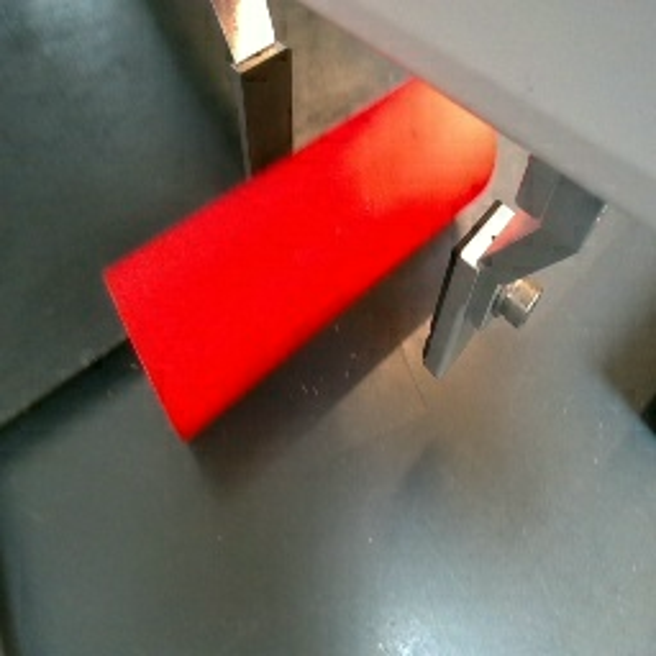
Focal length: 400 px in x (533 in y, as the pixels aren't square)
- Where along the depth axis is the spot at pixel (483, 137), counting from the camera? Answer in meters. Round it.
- Approximately 0.16 meters.
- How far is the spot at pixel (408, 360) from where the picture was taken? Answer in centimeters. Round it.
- I'd say 16 centimeters.
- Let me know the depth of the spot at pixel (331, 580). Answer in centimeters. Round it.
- 13 centimeters or so.
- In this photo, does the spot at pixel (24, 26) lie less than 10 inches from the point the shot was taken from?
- yes
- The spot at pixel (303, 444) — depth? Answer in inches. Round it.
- Somewhere near 6 inches.
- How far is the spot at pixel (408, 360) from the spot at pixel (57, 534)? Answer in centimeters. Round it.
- They're about 13 centimeters apart.
